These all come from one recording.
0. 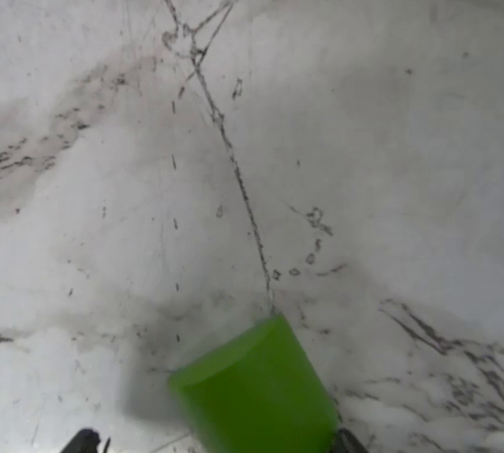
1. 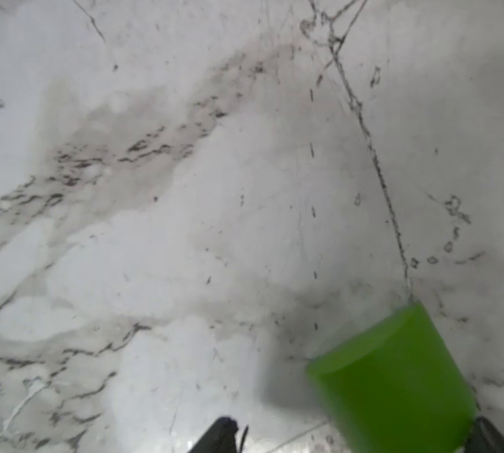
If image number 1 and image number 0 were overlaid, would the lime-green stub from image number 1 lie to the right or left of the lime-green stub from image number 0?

Right.

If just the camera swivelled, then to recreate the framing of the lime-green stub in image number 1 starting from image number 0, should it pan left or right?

Left.

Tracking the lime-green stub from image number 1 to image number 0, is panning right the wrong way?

Yes.

